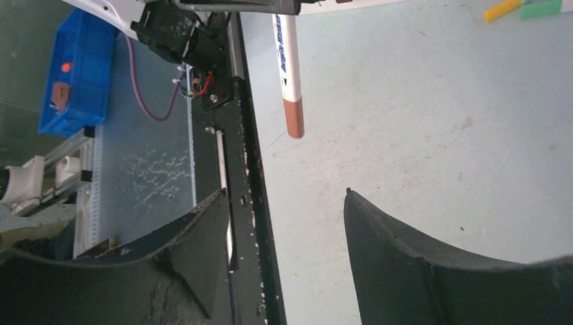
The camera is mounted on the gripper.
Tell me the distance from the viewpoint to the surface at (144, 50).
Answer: Somewhere near 70.8 centimeters.
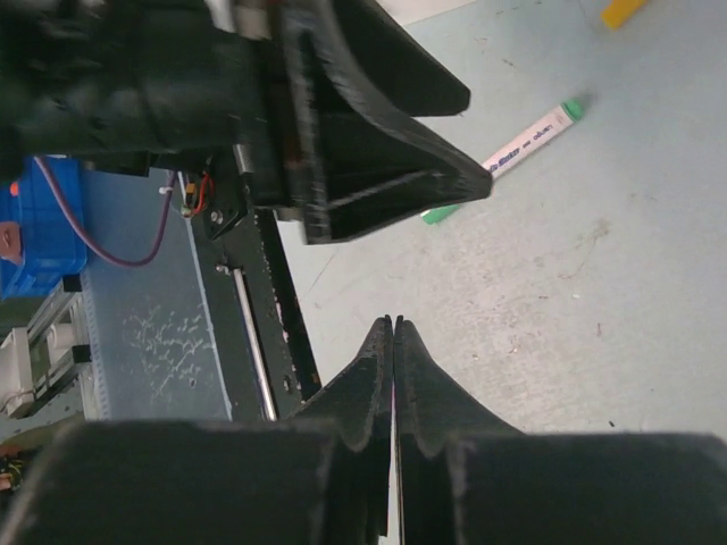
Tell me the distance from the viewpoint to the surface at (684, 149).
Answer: Somewhere near 23.5 centimeters.
